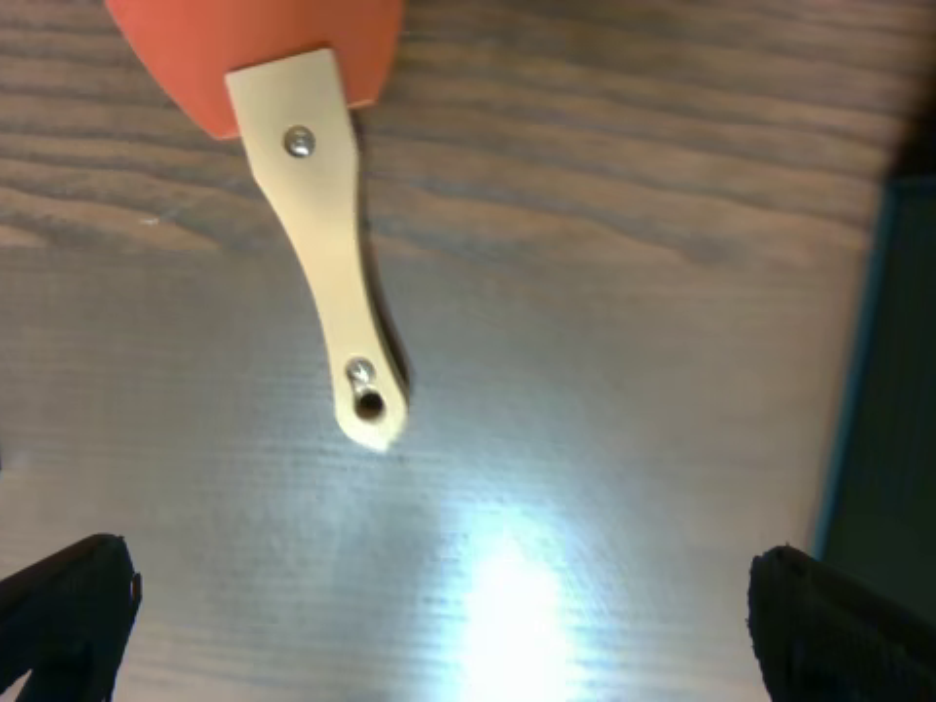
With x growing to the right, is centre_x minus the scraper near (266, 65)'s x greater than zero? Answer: Yes.
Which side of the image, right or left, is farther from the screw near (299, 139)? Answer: Right.
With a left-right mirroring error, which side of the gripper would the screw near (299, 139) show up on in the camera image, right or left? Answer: Right.
